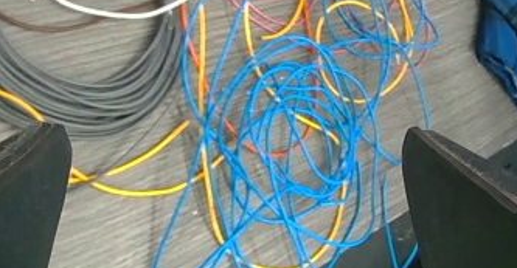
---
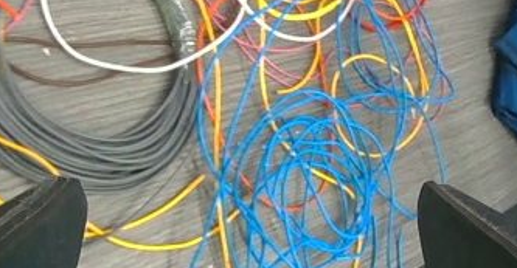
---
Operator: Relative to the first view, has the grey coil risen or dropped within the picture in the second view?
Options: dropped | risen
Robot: dropped
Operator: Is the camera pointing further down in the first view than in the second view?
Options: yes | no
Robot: yes
